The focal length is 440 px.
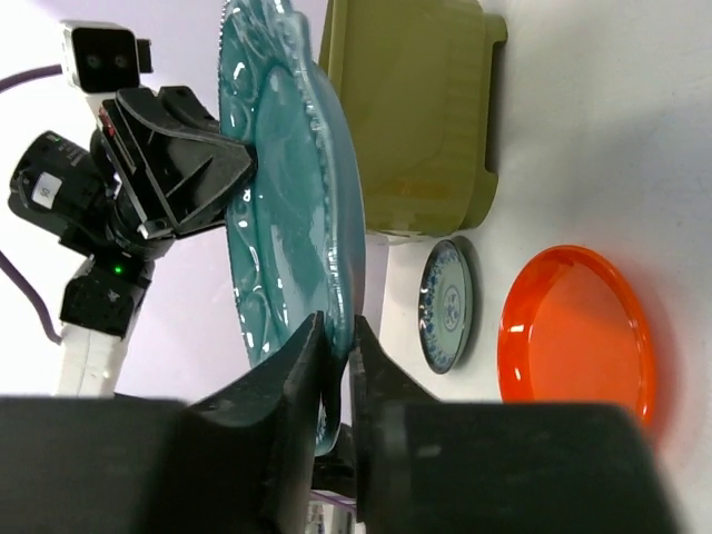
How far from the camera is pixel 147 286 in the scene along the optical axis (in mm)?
392

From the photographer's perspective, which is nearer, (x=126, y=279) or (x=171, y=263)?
(x=126, y=279)

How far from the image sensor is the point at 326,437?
119mm

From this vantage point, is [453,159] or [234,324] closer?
[453,159]

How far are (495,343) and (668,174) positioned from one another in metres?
0.212

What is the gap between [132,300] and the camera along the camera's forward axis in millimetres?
383

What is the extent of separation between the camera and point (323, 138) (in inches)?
4.94

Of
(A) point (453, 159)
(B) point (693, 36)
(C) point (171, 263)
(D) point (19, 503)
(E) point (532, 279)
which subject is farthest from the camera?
(C) point (171, 263)

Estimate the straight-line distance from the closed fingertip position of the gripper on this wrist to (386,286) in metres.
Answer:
0.715

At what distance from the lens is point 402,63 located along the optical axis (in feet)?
1.254

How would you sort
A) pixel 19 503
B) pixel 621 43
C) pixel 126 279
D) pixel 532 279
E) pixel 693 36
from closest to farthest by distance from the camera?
pixel 19 503, pixel 693 36, pixel 621 43, pixel 532 279, pixel 126 279

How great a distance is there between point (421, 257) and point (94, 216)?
1.406 ft

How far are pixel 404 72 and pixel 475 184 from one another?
0.395 ft

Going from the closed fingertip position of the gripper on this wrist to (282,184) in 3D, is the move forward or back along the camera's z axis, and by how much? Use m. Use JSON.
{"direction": "forward", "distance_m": 0.063}

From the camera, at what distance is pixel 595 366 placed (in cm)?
26.3

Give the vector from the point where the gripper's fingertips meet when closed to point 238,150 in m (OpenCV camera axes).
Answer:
(-0.060, -0.086, 0.095)

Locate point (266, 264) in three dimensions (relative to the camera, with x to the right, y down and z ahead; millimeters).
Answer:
(-51, -5, 250)

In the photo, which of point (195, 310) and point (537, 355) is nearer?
point (537, 355)

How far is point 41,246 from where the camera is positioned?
762 mm

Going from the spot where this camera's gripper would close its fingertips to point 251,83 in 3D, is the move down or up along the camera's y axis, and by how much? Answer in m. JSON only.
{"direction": "up", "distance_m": 0.109}

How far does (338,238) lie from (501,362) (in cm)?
27.0

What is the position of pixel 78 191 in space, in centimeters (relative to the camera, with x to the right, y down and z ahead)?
(-21.3, -6.3, 33.0)

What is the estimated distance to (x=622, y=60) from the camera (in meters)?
0.264

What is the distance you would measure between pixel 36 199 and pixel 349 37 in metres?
0.282

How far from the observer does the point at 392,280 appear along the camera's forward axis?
821 mm

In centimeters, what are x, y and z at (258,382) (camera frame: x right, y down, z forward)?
(-1.9, 2.1, 8.5)

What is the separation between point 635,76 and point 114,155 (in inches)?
13.08
